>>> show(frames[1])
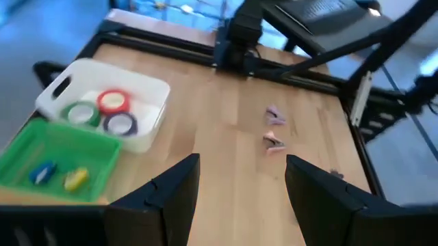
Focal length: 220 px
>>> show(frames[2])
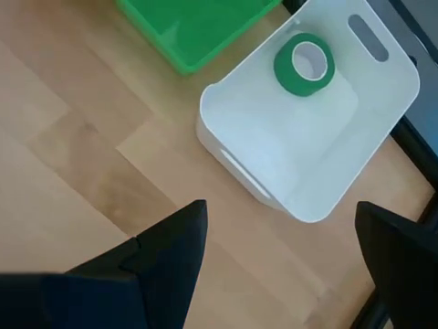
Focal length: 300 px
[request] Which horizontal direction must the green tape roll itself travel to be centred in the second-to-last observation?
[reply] right
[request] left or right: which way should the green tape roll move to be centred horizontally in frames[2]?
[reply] left
